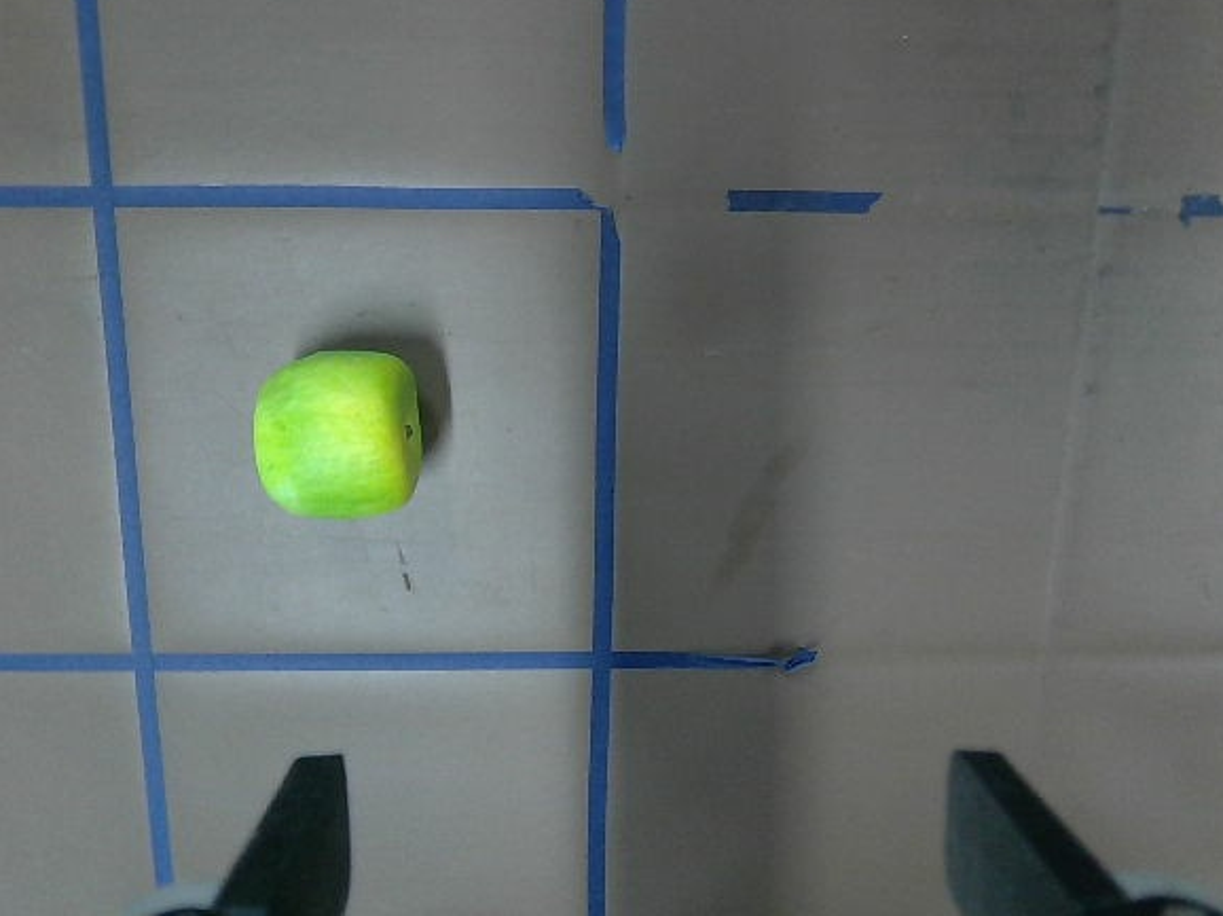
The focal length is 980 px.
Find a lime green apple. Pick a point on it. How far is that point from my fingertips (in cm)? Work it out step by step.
Where the fingertips would meet: pixel (652, 763), depth ~ 16.0 cm
Lime green apple: pixel (337, 436), depth ~ 41.3 cm
Forward = object depth - fingertip depth = 41.3 - 16.0 = 25.3 cm
Right of the fingertips ~ -11.4 cm
Down from the fingertips ~ -4.6 cm
Distance = sqrt(forward**2 + right**2 + down**2) = sqrt(25.3**2 + (-11.4)**2 + (-4.6)**2) = 28.1 cm
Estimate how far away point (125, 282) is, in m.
0.468
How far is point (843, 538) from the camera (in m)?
0.505
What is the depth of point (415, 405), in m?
0.458
